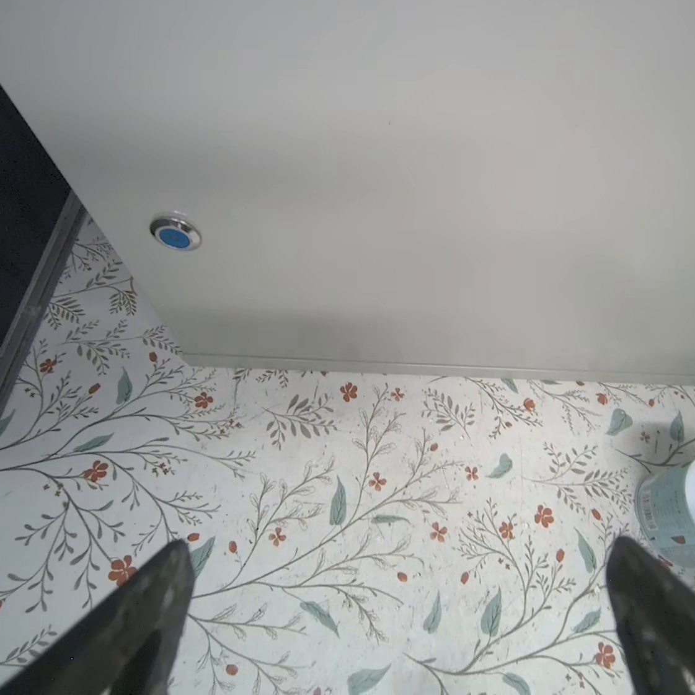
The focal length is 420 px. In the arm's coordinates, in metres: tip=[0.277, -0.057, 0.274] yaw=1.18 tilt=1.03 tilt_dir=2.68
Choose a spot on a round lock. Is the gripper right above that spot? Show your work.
Round lock: pixel (171, 228)
Where the gripper would land: (356, 591)
Gap right in the image: about -0.115 m
Gap up in the image: about 0.159 m
Image right, in the arm's axes = (cos(yaw), sin(yaw)) = (cos(1.18), sin(1.18)) = (0.381, 0.925)
Image up, in the arm's axes = (-sin(yaw), cos(yaw)) = (-0.925, 0.381)
Move = gap right * image right + gap up * image up = -0.115 * (0.381, 0.925) + 0.159 * (-0.925, 0.381) = (-0.191, -0.046) m
Target = tip + move = (0.277, -0.057) + (-0.191, -0.046) = (0.086, -0.103) m
Length of the move = sqrt((-0.191)^2 + (-0.046)^2) = 0.196 m
Lined up (within 0.02 m)? 0.196 >= 0.02, so no
